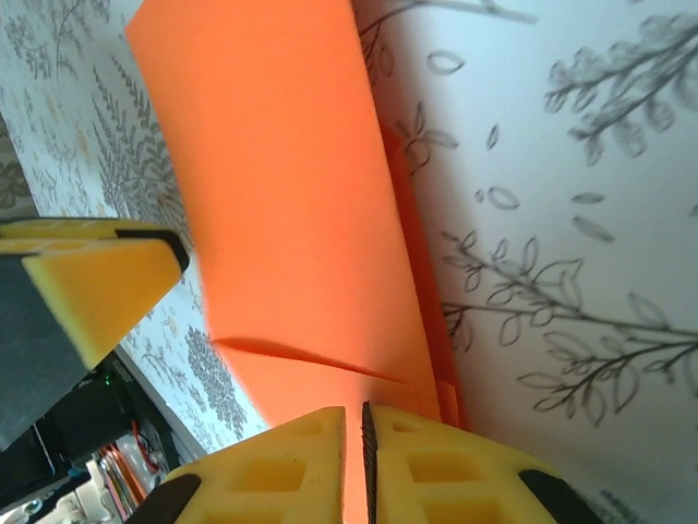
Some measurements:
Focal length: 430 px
What's the distance from my viewpoint to pixel x=129, y=424? -> Around 16 in.
What's the distance from my viewpoint to pixel x=256, y=314? -> Around 5 in.
What's the distance from my viewpoint to pixel x=320, y=111? -> Around 3 in.
What's the distance from my viewpoint to pixel x=395, y=306? -> Around 3 in.
What's the distance from my viewpoint to pixel x=372, y=132? -> Around 3 in.
Estimate the real-world distance between pixel x=320, y=111 and pixel x=615, y=381. -> About 3 in, straight-line.
Estimate how far pixel x=466, y=22 lies from pixel x=372, y=132 in the physical scene. -> Somewhere around 1 in.
Check whether the distance from the camera to pixel x=466, y=22 is below 4 in. Yes or no? -> yes
